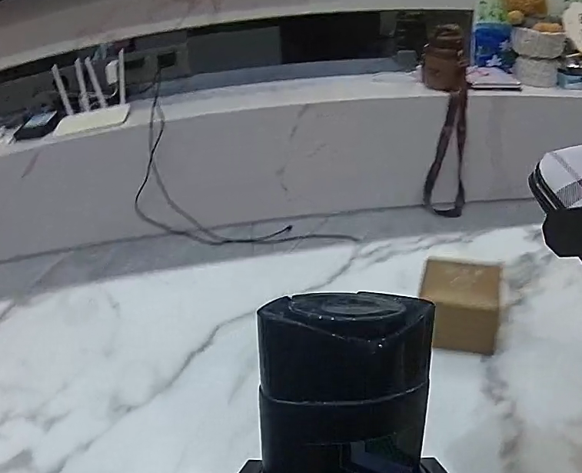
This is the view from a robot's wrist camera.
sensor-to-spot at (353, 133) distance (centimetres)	137.1
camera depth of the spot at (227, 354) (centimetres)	40.7
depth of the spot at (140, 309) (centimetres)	47.0
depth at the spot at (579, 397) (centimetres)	33.1
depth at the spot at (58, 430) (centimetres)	35.4
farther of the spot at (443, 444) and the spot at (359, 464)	spot at (443, 444)
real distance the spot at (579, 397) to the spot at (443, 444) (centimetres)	10.3
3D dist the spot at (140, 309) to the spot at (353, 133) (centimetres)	99.1
